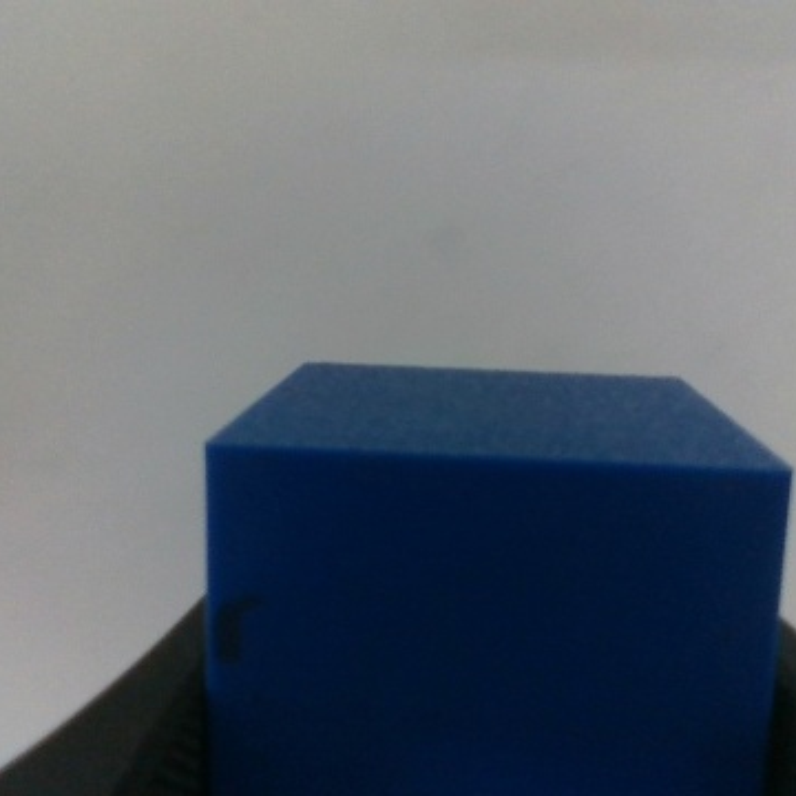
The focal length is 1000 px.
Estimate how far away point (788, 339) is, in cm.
25.7
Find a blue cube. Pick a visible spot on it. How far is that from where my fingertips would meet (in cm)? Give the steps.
Where the fingertips would meet: at (467, 672), depth ~ 11.9 cm
Blue cube: at (485, 598), depth ~ 9.4 cm
Forward = object depth - fingertip depth = 9.4 - 11.9 = -2.5 cm
Right of the fingertips ~ 0.0 cm
Down from the fingertips ~ -1.4 cm
Straight-line distance = sqrt(forward**2 + right**2 + down**2) = sqrt((-2.5)**2 + 0.0**2 + (-1.4)**2) = 2.9 cm
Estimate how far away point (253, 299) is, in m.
0.25
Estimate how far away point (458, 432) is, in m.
0.10
